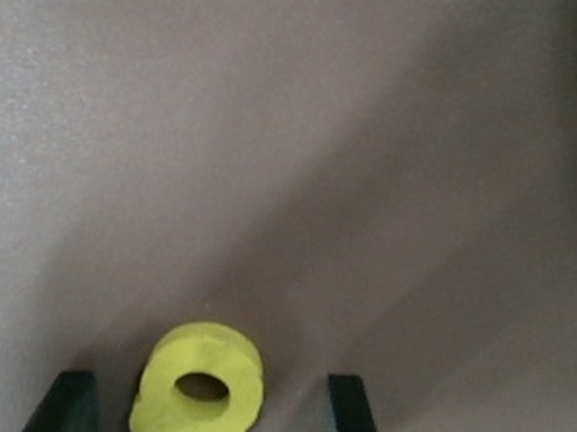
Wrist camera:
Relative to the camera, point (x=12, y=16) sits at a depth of 138 millimetres.
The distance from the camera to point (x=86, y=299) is 154 millimetres.
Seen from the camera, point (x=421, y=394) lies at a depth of 164 millimetres.
